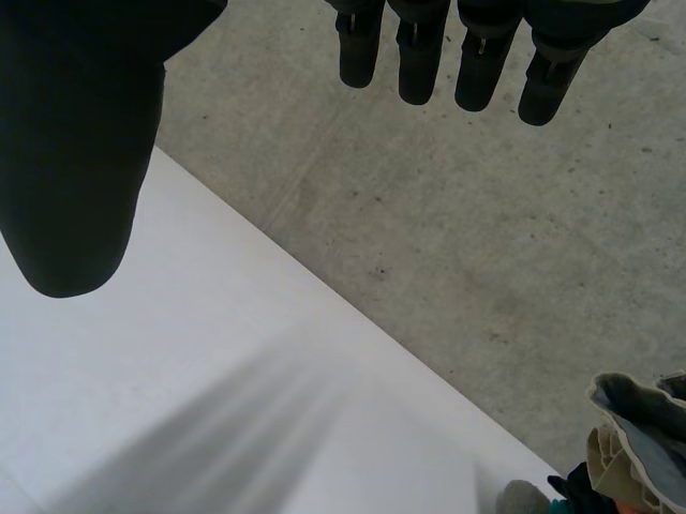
What's the range from the camera to the spot at (383, 488) in inches? No need to be exact.
13
What's the depth to the spot at (183, 328) in inches? No need to be exact.
15
For the spot at (59, 409) and the spot at (270, 64), whose distance to the camera is larger?
spot at (270, 64)
Is the spot at (507, 426) further away from the camera than the spot at (360, 403)?
yes
Estimate how far from the lens the spot at (306, 238) is. In inches, please. No need to be exact.
28
Taking depth into account, what's the distance between the spot at (360, 403) and the spot at (507, 426) in inches? No need to be exact.
13
